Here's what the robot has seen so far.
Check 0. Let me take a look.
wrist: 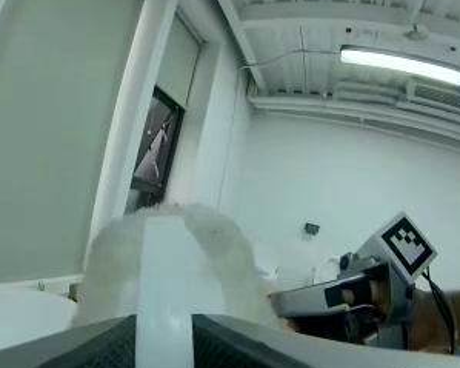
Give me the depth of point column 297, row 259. 300 centimetres
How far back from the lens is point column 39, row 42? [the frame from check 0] 71 centimetres
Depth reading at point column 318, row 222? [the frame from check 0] 302 centimetres
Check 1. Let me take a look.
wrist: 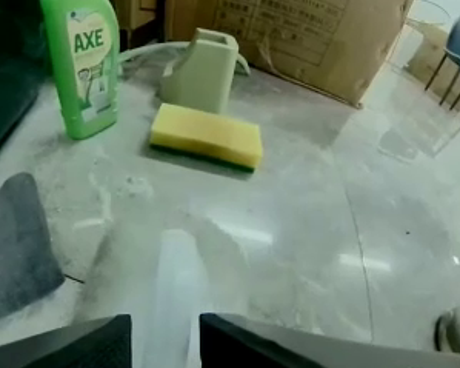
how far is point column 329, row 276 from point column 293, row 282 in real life 5 centimetres
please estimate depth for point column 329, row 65 56 centimetres
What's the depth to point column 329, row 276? 24 centimetres
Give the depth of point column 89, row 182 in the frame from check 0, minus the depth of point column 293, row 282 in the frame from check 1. 91 centimetres
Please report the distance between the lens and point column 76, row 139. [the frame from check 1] 25 centimetres
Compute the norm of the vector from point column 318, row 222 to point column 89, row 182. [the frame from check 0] 274 centimetres
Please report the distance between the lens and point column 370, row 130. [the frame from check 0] 305 centimetres
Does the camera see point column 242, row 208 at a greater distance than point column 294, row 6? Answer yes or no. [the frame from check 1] No
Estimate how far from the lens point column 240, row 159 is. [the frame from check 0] 314 centimetres
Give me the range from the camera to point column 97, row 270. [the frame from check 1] 17 centimetres
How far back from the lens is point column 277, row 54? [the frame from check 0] 260 centimetres
